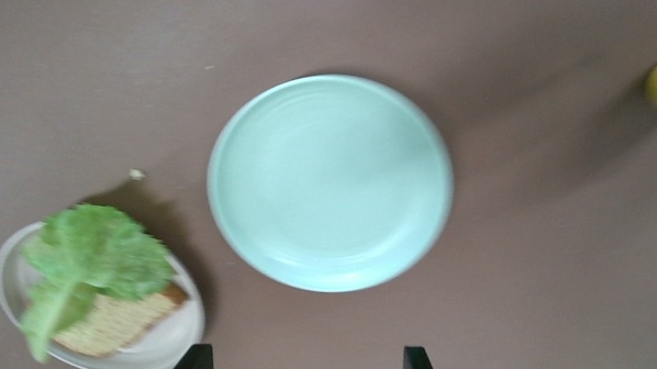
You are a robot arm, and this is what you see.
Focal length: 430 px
For a person standing where the camera is and facing the same way, which hand, left or right, is nearer to the lettuce leaf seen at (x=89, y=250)?

left

Want the lettuce leaf closer to the image centre? Push it from which side, right or left?

left

